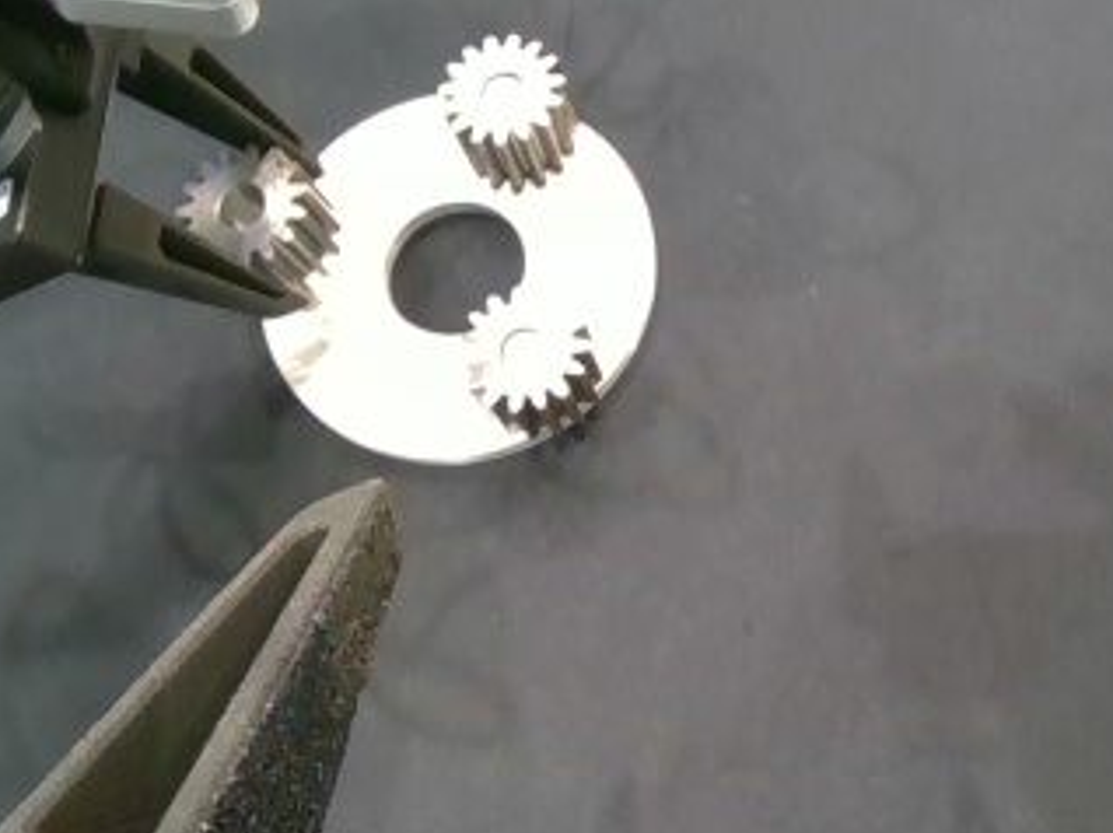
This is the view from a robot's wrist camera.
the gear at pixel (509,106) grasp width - 3.8 centimetres.
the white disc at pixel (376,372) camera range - 38.3 centimetres.
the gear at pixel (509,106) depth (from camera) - 36.8 centimetres.
